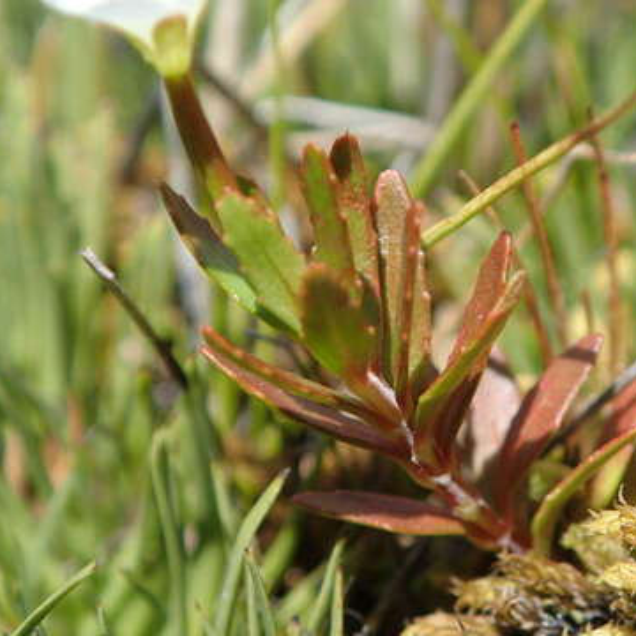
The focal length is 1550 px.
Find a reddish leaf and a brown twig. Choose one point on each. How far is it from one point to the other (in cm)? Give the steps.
Reddish leaf: pixel (400, 272), depth ≈ 7.7 cm
Brown twig: pixel (610, 258), depth ≈ 9.3 cm
Difference across the image ≈ 1.3 cm
Depth difference = 9.3 − 7.7 = 1.6 cm
Straight-line distance = √(difference across the image² + depth difference²) = √(1.3² + 1.6²) = 2.1 cm
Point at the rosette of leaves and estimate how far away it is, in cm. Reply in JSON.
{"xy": [391, 352], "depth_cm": 7.7}
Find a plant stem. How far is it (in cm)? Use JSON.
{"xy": [545, 158], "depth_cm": 8.1}
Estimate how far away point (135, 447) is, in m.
0.10
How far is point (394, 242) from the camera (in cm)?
7.8
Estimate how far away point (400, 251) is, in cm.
7.7
